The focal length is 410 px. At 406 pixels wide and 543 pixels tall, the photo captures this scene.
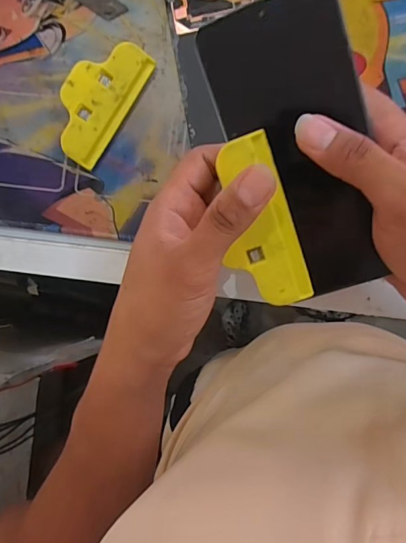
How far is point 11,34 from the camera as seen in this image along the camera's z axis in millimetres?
354

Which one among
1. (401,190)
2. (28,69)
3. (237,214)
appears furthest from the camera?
(28,69)

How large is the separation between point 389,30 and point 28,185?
0.308 m

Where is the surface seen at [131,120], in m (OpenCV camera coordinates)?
(-0.056, -0.120, 0.337)

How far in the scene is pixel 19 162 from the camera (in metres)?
0.350

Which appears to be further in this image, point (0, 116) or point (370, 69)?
point (0, 116)

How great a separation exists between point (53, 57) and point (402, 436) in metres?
0.374

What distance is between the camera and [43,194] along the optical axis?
0.345 meters

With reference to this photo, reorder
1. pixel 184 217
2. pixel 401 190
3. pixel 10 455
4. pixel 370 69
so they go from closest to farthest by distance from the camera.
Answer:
1. pixel 401 190
2. pixel 184 217
3. pixel 370 69
4. pixel 10 455

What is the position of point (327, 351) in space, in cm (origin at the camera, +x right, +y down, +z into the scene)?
(10.3, 6.6, 33.5)

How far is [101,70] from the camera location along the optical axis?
0.320 m

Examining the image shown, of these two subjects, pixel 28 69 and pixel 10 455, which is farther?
pixel 10 455

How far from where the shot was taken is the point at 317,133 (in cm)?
20.6

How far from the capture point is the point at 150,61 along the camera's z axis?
1.079 ft

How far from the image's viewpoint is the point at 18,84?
0.351 meters

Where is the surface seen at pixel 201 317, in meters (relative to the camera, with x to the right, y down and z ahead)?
(0.000, 0.026, 0.228)

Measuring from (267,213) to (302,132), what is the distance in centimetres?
4.8

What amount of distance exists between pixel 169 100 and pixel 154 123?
0.022 m

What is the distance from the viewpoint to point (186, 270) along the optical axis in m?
0.218

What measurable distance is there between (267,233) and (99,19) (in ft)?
0.792

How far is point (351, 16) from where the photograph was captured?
0.315 meters

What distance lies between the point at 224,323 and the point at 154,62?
1057 mm

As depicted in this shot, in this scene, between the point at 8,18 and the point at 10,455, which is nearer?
the point at 8,18
